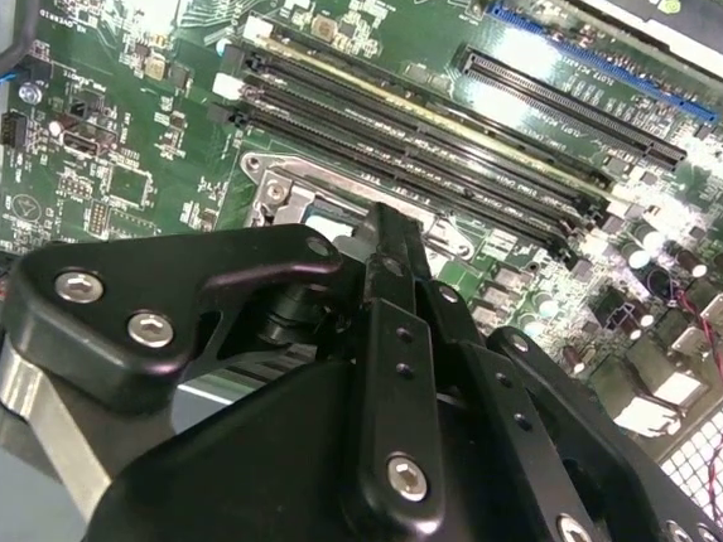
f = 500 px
I'd like the distance from the camera to pixel (57, 78). -> 0.186 meters
I'd like the distance from the camera to pixel (138, 367). -> 0.065 meters
I'd like the distance from the camera to pixel (621, 353). -> 0.241 meters
